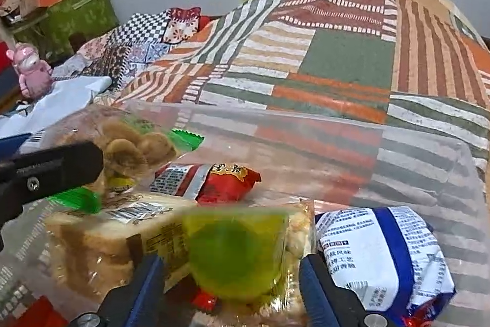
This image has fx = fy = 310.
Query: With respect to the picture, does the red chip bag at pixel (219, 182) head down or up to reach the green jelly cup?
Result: down
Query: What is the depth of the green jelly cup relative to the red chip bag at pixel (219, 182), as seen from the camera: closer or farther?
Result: closer
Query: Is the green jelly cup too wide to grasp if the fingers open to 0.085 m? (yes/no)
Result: no
